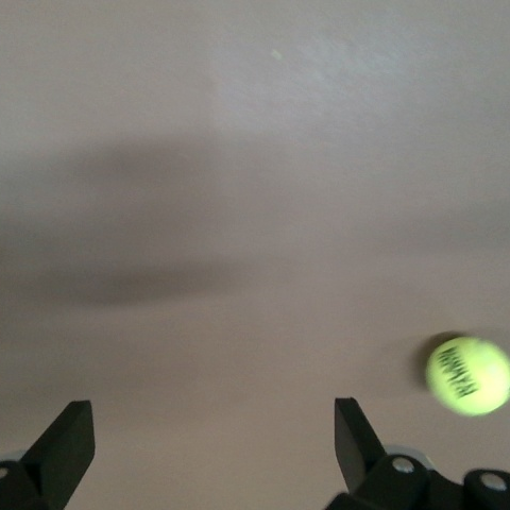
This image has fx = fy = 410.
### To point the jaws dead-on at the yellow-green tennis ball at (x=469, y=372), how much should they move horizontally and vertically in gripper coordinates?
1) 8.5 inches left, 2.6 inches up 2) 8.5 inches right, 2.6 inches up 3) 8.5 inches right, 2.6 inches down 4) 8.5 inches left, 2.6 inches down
3

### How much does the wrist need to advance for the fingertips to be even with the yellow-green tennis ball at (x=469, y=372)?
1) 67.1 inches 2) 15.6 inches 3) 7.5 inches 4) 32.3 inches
3

